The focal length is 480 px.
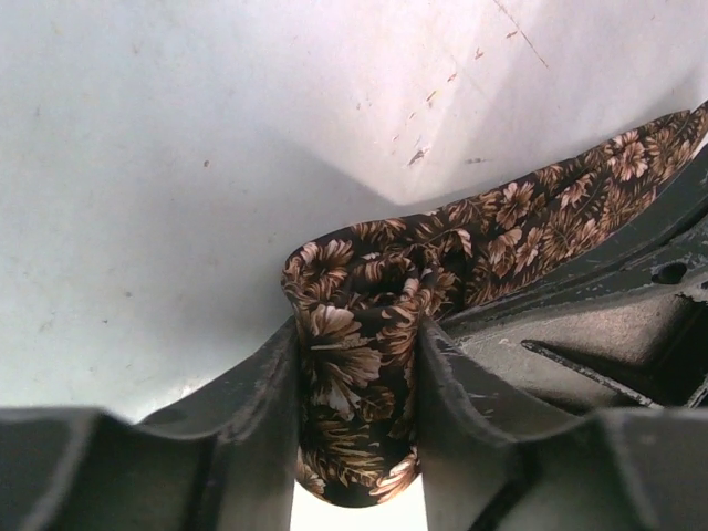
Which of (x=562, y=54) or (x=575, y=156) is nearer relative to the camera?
(x=562, y=54)

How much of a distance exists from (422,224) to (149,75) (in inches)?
3.68

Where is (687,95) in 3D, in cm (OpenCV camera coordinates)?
(20.7, -10.5, 28.6)

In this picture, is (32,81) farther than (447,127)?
No

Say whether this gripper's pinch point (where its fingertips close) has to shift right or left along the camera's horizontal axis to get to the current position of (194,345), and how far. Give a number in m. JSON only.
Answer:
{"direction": "left", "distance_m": 0.046}

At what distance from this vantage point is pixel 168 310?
12.4 cm

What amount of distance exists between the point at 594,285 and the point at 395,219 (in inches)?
2.59

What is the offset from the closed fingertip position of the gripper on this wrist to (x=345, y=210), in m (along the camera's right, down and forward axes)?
(-0.005, -0.035, 0.001)

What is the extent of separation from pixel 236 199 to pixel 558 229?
0.152m

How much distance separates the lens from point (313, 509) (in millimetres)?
183

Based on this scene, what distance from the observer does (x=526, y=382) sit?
154mm

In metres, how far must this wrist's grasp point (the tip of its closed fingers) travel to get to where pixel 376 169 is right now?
0.049

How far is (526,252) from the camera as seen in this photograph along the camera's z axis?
0.641 ft

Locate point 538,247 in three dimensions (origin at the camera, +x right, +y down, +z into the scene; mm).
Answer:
(81, -8, 206)

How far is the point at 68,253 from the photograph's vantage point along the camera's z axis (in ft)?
0.349

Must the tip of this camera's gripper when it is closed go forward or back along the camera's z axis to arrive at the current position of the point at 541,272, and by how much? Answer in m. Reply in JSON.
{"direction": "forward", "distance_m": 0.063}

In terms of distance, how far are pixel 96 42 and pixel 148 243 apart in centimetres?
4.4

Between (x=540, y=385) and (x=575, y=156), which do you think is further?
(x=575, y=156)

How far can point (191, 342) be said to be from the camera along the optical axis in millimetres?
131

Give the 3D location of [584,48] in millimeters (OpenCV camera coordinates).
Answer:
(101, -96, 204)

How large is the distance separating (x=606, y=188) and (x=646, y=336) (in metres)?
0.109

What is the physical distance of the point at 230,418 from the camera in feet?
0.230

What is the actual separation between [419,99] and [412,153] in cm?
1.8

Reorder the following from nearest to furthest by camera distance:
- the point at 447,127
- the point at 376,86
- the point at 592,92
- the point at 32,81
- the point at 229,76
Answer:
the point at 32,81, the point at 229,76, the point at 376,86, the point at 447,127, the point at 592,92

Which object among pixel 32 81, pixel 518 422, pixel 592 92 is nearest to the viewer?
pixel 518 422

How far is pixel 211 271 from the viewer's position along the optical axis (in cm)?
12.8

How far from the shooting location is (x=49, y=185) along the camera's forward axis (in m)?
0.101
